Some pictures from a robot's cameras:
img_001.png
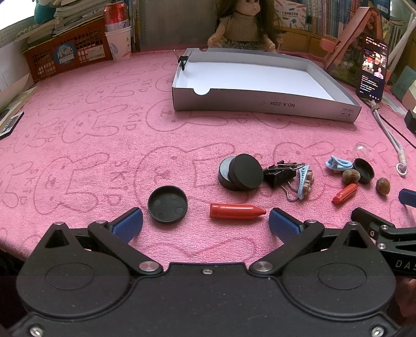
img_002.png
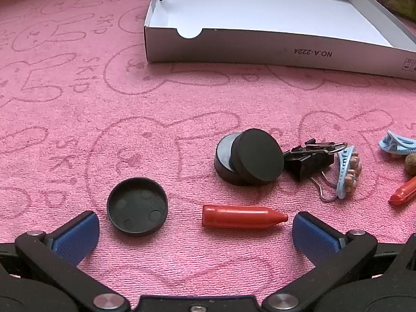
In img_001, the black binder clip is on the right.
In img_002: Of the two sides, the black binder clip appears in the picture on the right.
